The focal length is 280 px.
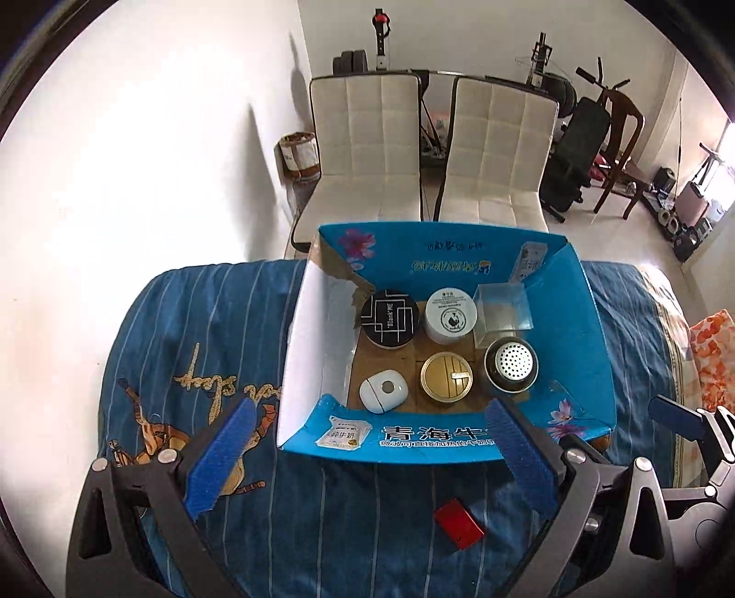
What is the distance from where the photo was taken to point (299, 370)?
0.843 ft

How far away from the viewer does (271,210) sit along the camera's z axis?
1.096m

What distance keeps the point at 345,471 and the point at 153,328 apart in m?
0.379

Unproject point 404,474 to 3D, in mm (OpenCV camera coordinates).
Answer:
(37, 182, 275)

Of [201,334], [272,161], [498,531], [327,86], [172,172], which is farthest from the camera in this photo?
[272,161]

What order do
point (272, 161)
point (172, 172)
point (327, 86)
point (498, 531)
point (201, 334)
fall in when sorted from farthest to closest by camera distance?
point (272, 161), point (327, 86), point (172, 172), point (201, 334), point (498, 531)

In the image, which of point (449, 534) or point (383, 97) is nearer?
point (449, 534)

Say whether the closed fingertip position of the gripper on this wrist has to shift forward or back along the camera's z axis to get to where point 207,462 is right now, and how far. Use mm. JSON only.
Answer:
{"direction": "back", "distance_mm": 63}

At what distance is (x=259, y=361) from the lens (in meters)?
0.346

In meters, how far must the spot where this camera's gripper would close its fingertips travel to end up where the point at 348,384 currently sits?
0.210

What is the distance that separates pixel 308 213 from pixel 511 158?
0.759m

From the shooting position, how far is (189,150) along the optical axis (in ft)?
1.728

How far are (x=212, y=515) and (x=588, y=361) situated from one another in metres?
0.491

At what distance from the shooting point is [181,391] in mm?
319

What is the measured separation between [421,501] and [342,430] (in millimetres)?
128

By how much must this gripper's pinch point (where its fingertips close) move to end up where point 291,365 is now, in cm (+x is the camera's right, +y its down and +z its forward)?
(-7.3, 1.4, 11.4)

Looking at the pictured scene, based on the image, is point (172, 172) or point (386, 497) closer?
point (386, 497)

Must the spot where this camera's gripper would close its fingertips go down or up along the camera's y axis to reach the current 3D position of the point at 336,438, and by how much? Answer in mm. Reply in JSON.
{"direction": "down", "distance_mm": 80}

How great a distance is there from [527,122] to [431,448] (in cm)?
100.5

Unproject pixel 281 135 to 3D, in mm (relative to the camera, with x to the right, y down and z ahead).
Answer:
(-427, -833, 1086)

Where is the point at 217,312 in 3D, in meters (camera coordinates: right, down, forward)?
(-0.235, 0.001, 0.383)

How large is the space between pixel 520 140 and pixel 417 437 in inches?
39.03

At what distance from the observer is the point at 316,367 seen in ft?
0.954

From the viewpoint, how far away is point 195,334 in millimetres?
365

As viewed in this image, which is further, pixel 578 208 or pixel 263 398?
pixel 578 208

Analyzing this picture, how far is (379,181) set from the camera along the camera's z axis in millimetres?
965

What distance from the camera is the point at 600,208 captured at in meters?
1.256
